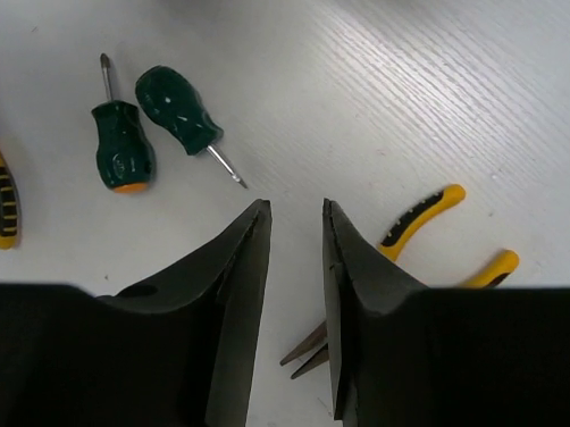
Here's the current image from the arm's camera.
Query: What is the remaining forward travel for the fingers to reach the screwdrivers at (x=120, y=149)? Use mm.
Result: 103 millimeters
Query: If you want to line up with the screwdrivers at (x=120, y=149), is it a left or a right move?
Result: left
